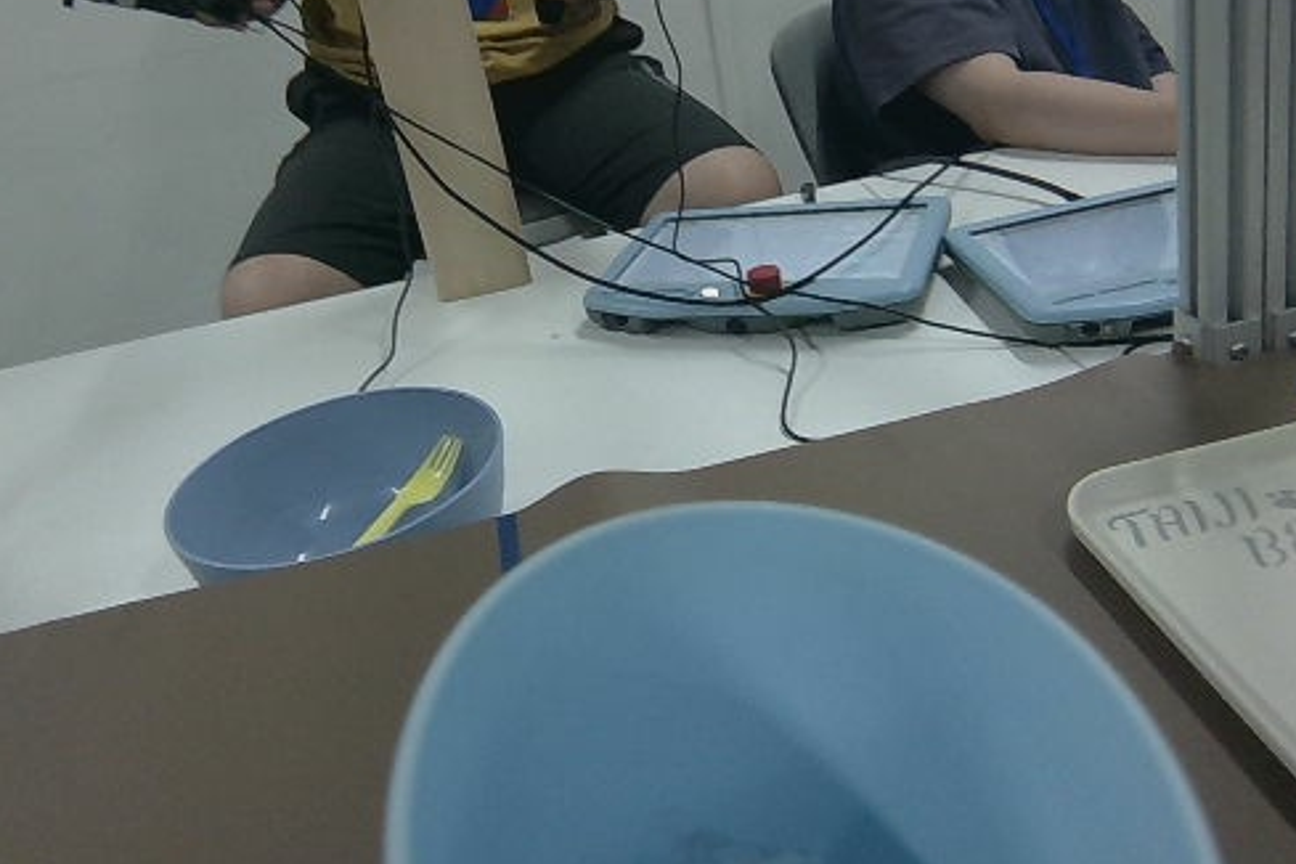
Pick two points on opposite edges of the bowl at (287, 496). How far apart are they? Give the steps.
Physical size ≈ 19.4 cm
Edge pixels: (165, 517), (503, 436)
Apparent size = √((503 − 165)² + (517 − 436)²) = 348 px
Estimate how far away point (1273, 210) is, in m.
0.597
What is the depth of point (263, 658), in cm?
54.6
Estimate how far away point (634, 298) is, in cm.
104.7
